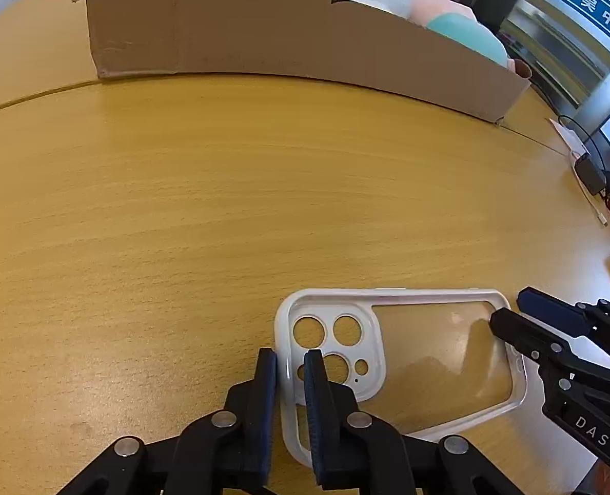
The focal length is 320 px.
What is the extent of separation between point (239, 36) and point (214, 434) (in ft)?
0.778

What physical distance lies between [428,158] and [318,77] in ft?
0.368

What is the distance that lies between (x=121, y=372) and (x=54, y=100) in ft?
0.706

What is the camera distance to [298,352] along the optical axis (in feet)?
0.419

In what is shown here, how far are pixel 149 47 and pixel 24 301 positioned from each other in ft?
0.614

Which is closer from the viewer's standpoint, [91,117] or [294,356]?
[294,356]

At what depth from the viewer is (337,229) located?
0.164 meters

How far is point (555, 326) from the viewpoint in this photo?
0.159 m

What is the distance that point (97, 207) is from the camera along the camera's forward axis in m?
0.134

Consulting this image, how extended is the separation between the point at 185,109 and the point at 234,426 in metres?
0.190

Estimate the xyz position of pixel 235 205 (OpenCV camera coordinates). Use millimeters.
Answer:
(-35, -21, 155)

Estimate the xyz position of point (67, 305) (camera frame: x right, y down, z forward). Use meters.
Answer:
(-0.103, 0.023, 0.107)

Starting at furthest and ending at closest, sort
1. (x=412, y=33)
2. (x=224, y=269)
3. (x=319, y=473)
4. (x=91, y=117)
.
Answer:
(x=412, y=33) → (x=91, y=117) → (x=224, y=269) → (x=319, y=473)

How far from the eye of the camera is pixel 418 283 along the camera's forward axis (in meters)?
0.162

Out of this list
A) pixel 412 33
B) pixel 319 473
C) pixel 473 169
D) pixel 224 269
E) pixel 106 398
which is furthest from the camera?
pixel 473 169

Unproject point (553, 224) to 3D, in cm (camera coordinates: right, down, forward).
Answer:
(26.3, -3.1, 25.5)

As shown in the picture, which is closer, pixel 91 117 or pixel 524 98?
pixel 91 117

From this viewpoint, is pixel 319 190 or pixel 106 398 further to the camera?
pixel 319 190

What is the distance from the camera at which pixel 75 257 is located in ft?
0.389

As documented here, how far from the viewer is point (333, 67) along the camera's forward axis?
0.233 meters

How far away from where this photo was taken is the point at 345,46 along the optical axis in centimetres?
21.4

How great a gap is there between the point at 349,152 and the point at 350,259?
0.267ft

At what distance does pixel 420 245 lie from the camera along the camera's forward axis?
177 millimetres
